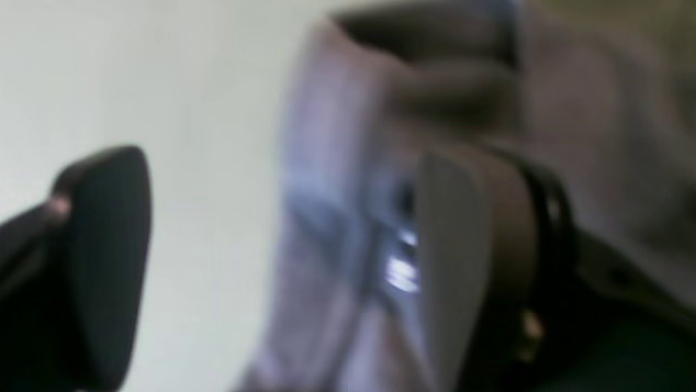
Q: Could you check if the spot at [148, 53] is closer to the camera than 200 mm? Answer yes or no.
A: No.
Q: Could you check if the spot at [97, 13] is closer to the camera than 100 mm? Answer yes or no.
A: No.
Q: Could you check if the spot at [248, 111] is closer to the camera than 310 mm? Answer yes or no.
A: Yes.
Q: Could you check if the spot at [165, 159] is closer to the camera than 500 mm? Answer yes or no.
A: Yes.
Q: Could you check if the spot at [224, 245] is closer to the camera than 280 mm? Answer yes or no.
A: Yes.
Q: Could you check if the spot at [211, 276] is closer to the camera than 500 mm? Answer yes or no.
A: Yes.
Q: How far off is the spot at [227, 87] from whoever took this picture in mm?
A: 222 mm.
